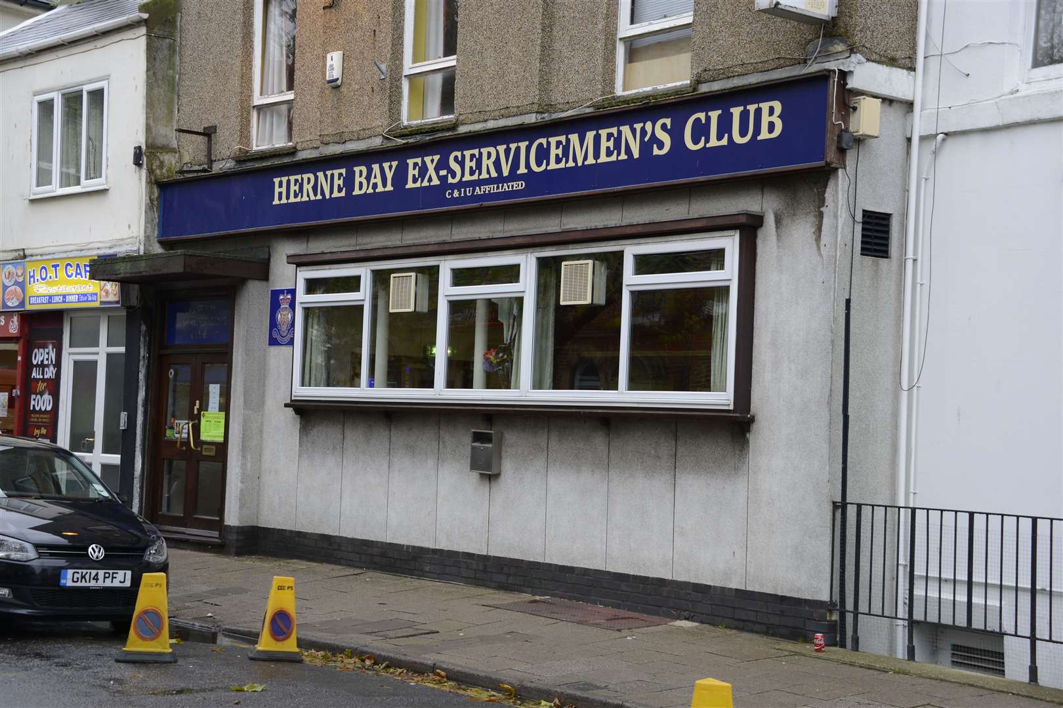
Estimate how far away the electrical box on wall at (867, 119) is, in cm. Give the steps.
Edge pixels: (865, 95), (865, 137)
Real span ≈ 31.9 cm
Apparent span = 137 - 95 = 42 px
Focal length ≈ 1290 px
Depth = focal length × real span / apparent span = 1290 × 31.9 / 42 = 979.8 cm
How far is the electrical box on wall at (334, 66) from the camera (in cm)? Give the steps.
Edge pixels: (335, 51), (334, 87)
Real span ≈ 40.1 cm
Apparent span = √((335 - 334)² + (87 - 51)²) = 36 px
Depth = focal length × real span / apparent span = 1290 × 40.1 / 36 = 1436.9 cm
